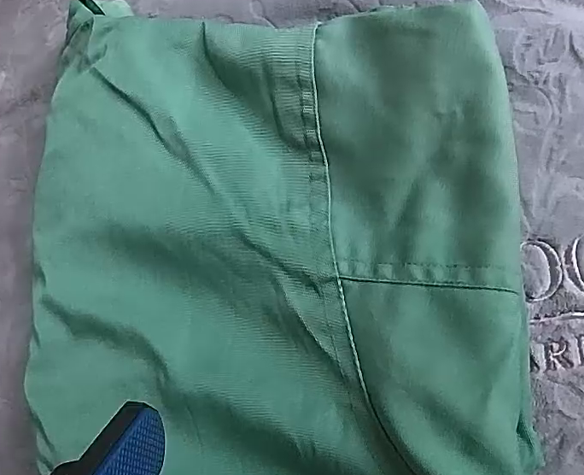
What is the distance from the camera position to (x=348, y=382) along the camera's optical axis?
0.19 metres

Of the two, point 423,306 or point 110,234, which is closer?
point 423,306

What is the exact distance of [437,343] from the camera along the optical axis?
0.18 metres

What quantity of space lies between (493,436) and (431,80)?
0.14 m

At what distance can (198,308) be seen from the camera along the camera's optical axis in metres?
0.22

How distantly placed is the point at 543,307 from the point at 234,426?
0.456 ft

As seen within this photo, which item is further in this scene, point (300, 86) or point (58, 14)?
point (58, 14)

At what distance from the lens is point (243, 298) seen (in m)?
0.21

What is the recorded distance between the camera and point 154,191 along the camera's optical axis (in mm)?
233

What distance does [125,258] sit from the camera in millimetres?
236

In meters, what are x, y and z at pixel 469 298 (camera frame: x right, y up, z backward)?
(0.063, -0.022, -0.179)

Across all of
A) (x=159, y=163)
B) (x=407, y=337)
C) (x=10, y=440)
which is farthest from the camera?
(x=10, y=440)

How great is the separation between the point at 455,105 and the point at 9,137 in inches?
13.39

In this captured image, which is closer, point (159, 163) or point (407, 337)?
point (407, 337)

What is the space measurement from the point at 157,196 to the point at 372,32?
119mm

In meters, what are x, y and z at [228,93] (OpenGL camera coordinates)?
(-0.031, 0.066, -0.236)

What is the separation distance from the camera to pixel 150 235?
232mm

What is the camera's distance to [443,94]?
7.86 inches

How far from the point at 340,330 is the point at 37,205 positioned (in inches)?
6.76

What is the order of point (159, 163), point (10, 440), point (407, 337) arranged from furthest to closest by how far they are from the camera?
point (10, 440) > point (159, 163) > point (407, 337)

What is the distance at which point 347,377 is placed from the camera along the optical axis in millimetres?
192

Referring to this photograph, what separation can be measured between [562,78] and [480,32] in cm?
5.8

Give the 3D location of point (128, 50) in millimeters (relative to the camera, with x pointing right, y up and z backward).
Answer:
(-81, 89, -235)
